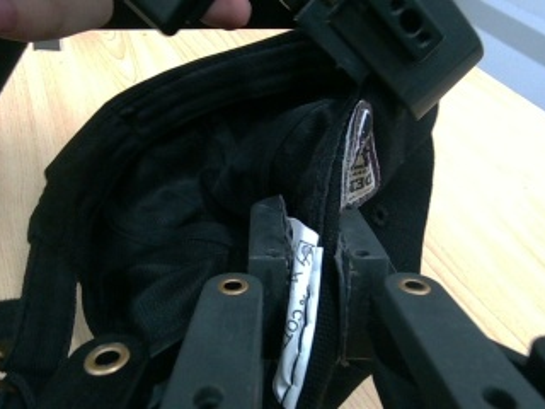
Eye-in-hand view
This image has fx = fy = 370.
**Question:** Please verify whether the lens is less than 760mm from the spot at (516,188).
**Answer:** Yes

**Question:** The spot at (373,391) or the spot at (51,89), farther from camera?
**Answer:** spot at (51,89)

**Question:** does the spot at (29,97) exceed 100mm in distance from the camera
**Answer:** Yes

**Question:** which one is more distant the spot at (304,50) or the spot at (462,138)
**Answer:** spot at (462,138)

